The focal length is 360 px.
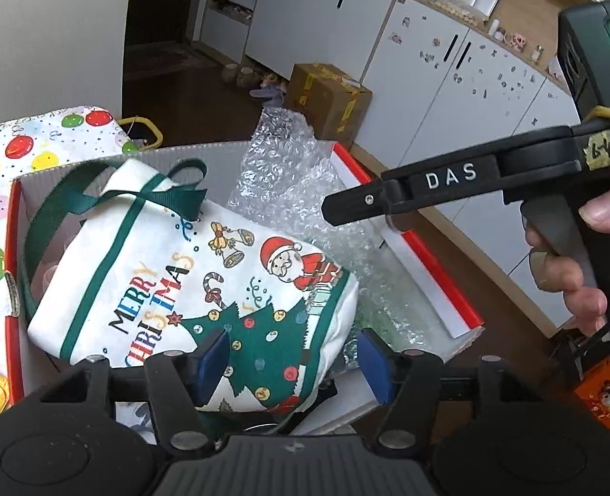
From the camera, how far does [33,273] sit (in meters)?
0.169

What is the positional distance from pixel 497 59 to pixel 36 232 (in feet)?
5.486

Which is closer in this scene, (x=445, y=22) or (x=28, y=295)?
(x=28, y=295)

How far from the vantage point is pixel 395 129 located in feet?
5.714

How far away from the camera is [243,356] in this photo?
18.3cm

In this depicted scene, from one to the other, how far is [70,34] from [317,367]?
4.001ft

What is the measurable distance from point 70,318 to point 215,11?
2.914 metres

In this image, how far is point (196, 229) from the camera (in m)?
0.192

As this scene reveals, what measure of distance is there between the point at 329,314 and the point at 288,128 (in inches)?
6.58

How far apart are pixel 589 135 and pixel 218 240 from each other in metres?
0.194

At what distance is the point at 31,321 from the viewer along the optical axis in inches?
5.70

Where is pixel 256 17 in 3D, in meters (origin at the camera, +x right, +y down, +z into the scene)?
(-0.320, -1.570, 2.040)

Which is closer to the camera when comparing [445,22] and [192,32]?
[445,22]

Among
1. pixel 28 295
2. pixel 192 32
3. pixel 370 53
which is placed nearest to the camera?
pixel 28 295

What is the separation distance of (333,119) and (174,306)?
165.1 centimetres

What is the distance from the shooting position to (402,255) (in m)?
0.273

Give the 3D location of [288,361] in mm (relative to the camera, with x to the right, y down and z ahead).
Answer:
(-8, 61, 185)

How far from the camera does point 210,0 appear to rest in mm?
2295

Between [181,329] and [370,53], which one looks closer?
[181,329]

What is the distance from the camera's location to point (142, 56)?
222.1 centimetres

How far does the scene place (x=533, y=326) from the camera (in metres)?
1.546

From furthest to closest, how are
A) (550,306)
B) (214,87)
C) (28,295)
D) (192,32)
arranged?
(192,32)
(214,87)
(550,306)
(28,295)

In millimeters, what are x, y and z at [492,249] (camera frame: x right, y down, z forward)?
(941, 4, 1610)
